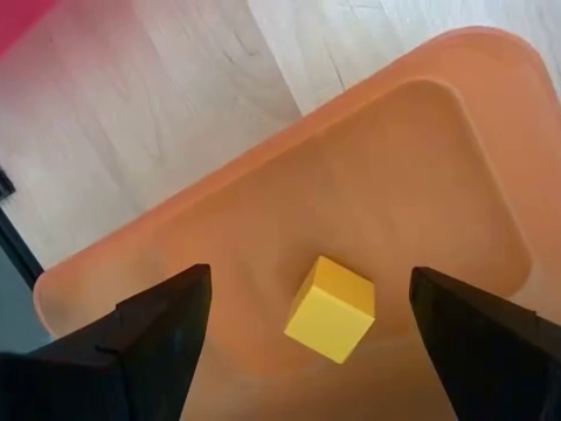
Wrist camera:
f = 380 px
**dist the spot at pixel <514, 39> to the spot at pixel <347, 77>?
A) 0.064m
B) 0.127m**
A

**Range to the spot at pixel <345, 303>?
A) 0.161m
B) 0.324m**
A

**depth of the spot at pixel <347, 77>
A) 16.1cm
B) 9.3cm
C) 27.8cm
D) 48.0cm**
A

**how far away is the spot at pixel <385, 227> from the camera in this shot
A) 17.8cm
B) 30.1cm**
A

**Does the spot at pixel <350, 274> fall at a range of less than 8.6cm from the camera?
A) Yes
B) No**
B

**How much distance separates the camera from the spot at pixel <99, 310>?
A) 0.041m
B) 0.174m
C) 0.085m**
B

